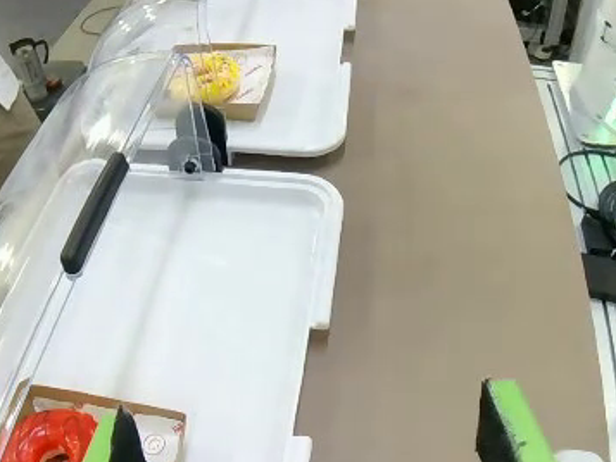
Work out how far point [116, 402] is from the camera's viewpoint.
Depth: 460 millimeters.
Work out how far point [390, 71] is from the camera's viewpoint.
Depth: 810 millimeters.
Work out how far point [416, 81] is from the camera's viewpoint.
Depth: 793 millimeters.
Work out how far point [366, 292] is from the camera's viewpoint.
Depth: 565 millimeters.
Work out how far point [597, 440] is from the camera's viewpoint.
Depth: 461 millimeters.
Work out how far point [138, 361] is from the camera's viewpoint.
Depth: 503 millimeters.
